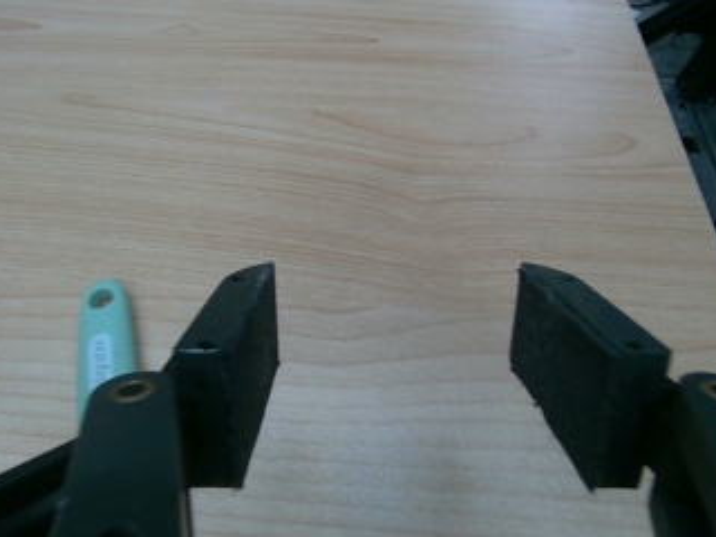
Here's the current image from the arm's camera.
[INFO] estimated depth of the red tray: no red tray visible
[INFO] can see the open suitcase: false
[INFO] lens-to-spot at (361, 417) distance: 14.5 centimetres
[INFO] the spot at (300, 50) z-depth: 24.1 centimetres
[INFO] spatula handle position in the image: (101, 336)
